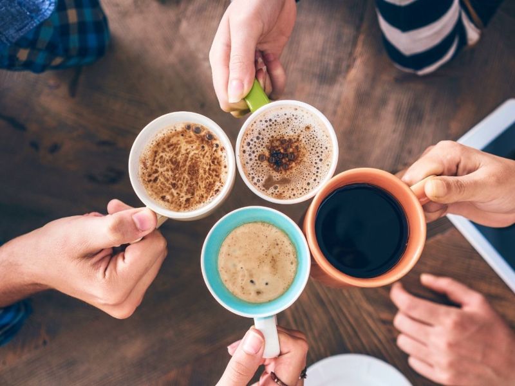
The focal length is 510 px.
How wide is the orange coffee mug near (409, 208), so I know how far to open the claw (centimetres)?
approximately 8.9 centimetres
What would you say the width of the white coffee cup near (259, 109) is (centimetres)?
approximately 8.0 centimetres
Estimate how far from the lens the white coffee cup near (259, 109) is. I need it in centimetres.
approximately 40.3 centimetres
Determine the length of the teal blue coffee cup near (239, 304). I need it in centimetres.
approximately 12.1 centimetres
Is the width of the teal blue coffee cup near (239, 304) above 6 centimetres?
yep
